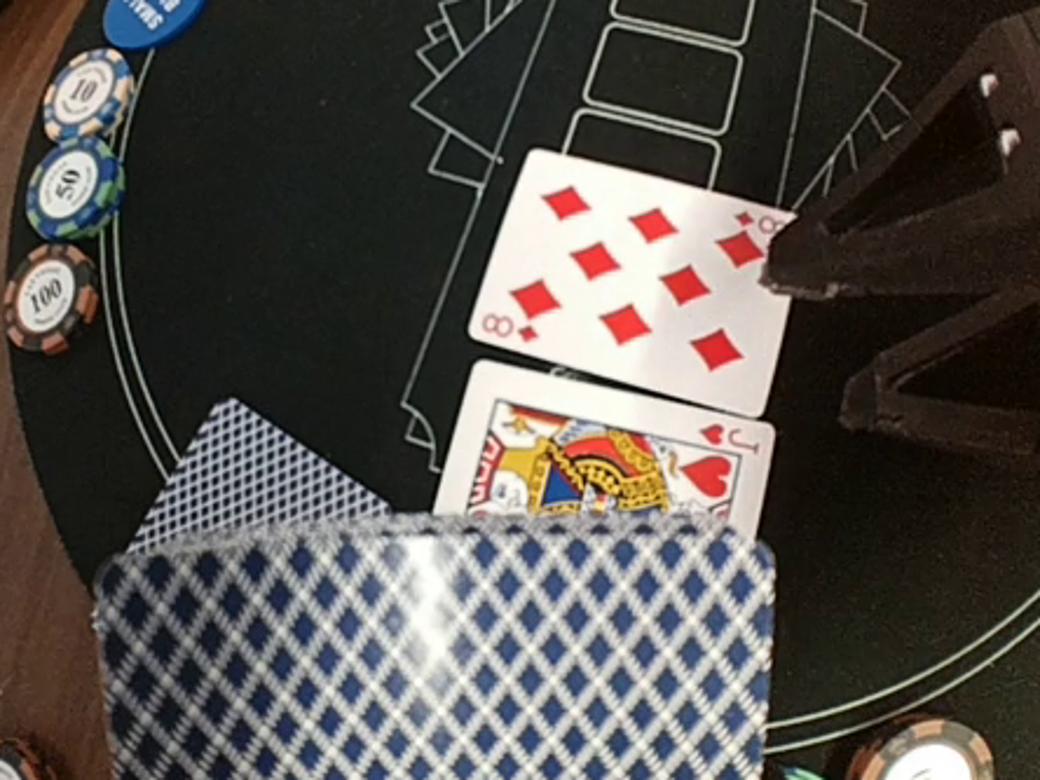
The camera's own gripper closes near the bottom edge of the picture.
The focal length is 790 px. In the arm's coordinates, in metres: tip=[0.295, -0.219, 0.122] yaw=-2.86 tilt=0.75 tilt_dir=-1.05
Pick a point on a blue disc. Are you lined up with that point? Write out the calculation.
Blue disc: at (155, 3)
Spot straight below the gripper: (458, 751)
Gap right in the image: about -0.145 m
Gap up in the image: about 0.236 m
Image right, in the arm's axes = (cos(yaw), sin(yaw)) = (cos(-2.86), sin(-2.86)) = (-0.961, -0.278)
Image up, in the arm's axes = (-sin(yaw), cos(yaw)) = (0.278, -0.961)
Move = gap right * image right + gap up * image up = -0.145 * (-0.961, -0.278) + 0.236 * (0.278, -0.961) = (0.205, -0.186) m
New position = tip + move = (0.295, -0.219) + (0.205, -0.186) = (0.500, -0.405) m
Length of the move = sqrt(0.205^2 + (-0.186)^2) = 0.277 m
Lined up (within 0.02 m)? 0.277 >= 0.02, so no
